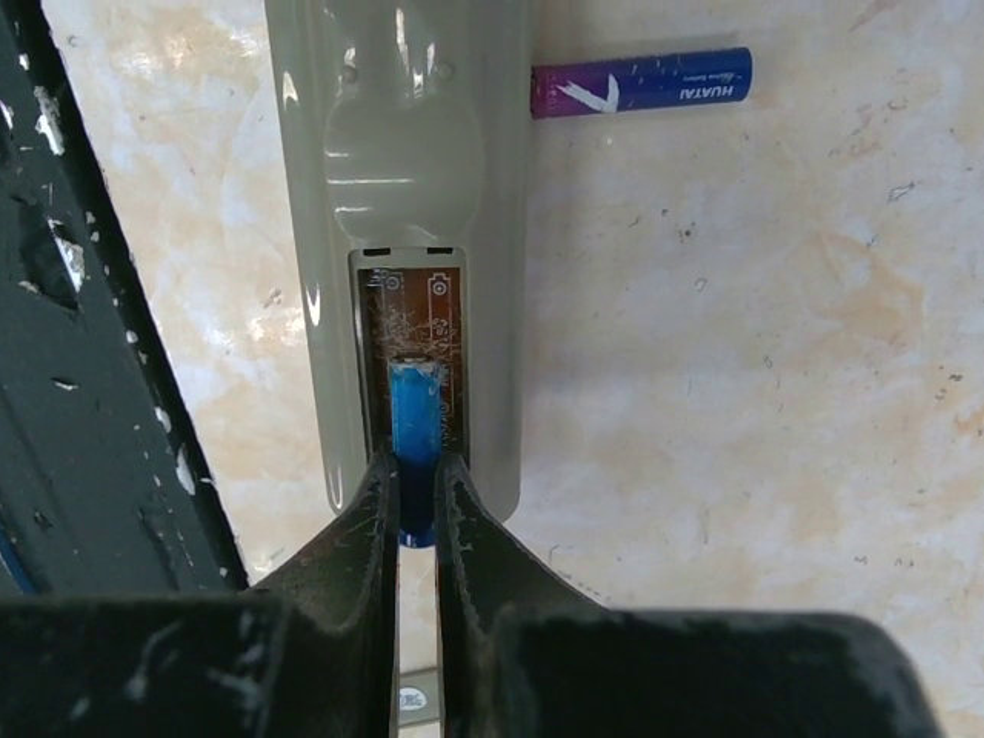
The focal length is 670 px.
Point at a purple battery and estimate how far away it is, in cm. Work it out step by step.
Location: (701, 77)
Opposite edges: (532, 92), (751, 73)
Size in pixels = √((751 - 532)² + (92 - 73)²) = 220 px
Physical size ≈ 4.3 cm
Depth = focal length · physical size / size in pixels = 670 · 4.3 / 220 = 13.1 cm
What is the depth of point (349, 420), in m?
0.151
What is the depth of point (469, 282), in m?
0.137
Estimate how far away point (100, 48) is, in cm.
13.8
